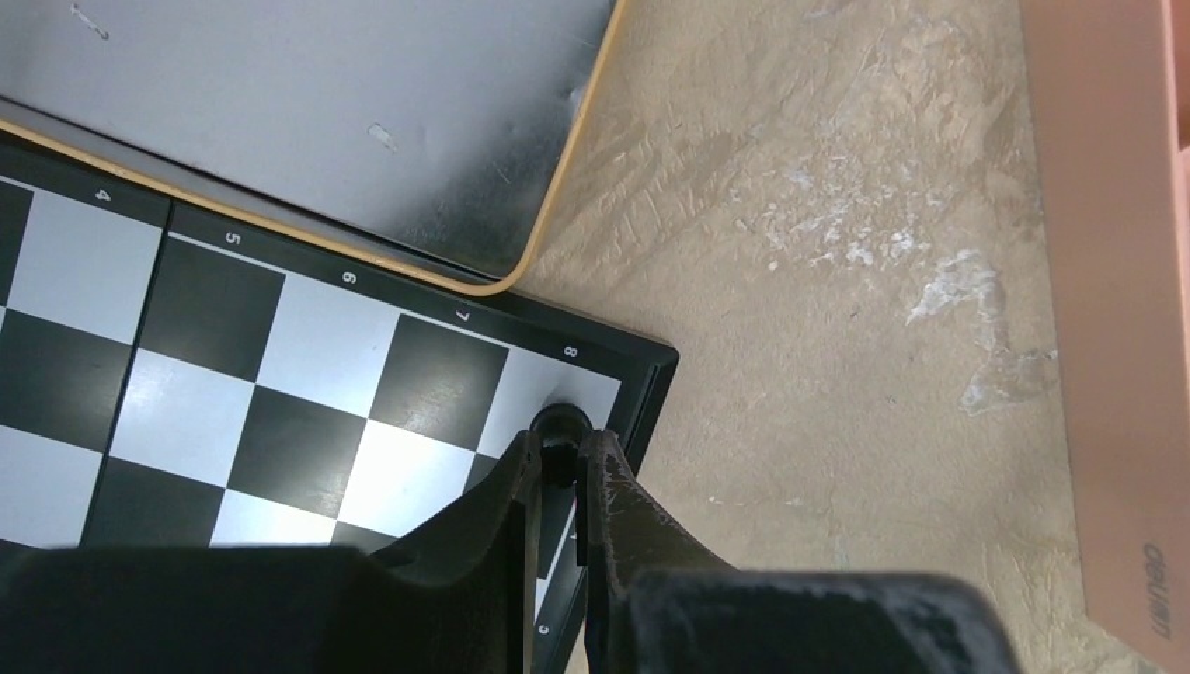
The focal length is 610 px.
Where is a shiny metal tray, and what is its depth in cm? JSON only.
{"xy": [361, 122], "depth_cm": 16.9}
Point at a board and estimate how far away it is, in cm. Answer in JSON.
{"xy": [265, 396], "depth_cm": 16.5}
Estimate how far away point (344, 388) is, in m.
0.167
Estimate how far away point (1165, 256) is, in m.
0.157
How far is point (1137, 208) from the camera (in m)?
0.161
